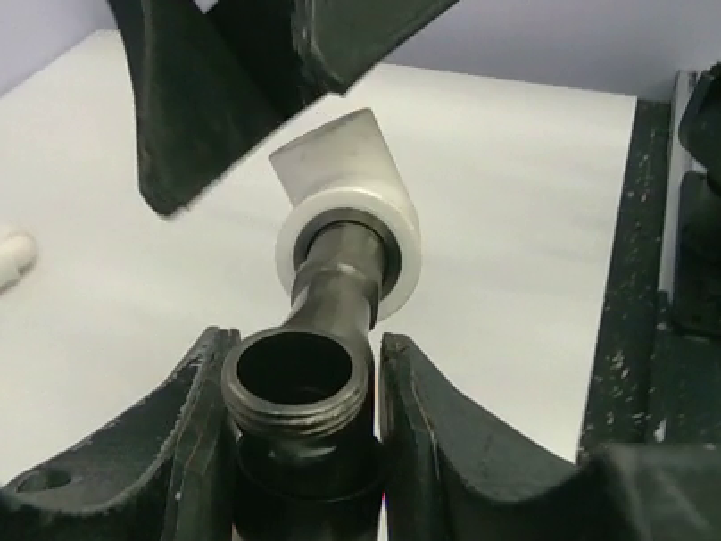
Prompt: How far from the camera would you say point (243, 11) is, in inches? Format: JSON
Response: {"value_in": 9.5}

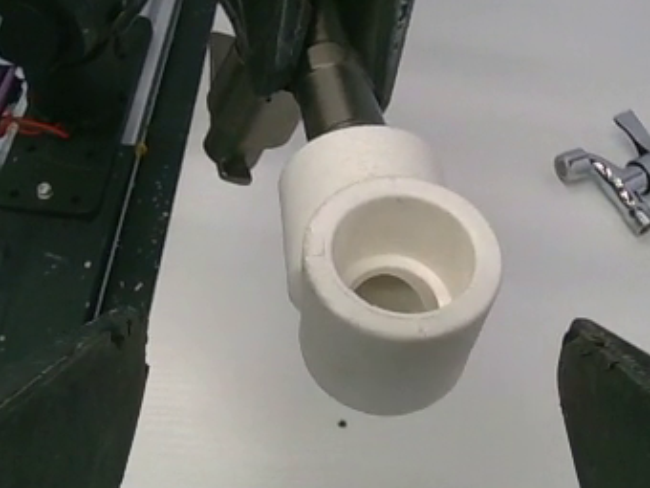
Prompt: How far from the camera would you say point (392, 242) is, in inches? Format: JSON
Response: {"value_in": 5.4}

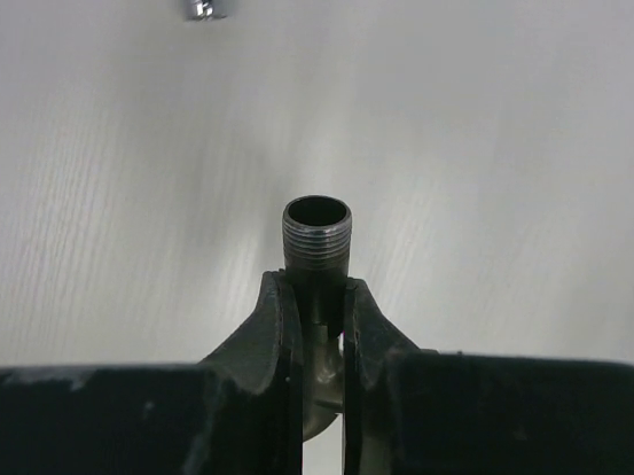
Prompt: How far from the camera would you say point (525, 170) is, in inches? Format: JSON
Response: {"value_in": 11.0}

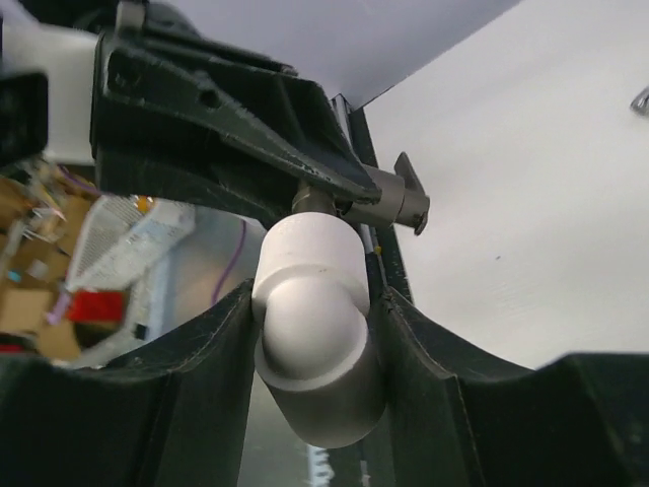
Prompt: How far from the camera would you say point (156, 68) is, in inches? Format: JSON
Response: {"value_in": 6.1}

